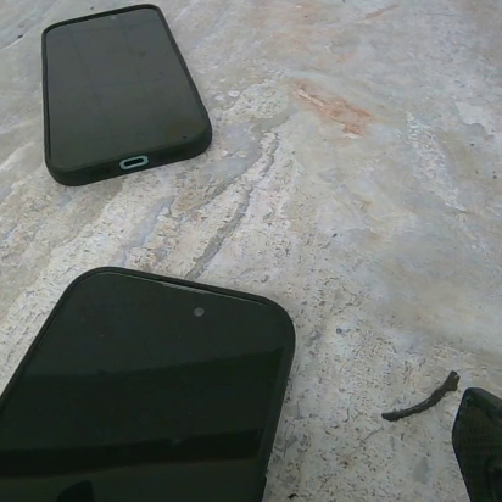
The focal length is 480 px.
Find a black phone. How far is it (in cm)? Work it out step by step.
Pixel: (123, 105)
Opposite edges: (44, 110), (189, 74)
Span in the image = sqrt((189 - 44)^2 + (110 - 74)^2) = 149 px
True span: about 7.3 cm
Depth = focal length * true span / span in the image = 480 * 7.3 / 149 = 23.5 cm
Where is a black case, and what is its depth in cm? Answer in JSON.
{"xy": [185, 150], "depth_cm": 20.4}
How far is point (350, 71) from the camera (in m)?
0.24
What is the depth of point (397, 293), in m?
0.15
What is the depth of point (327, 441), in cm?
12.4
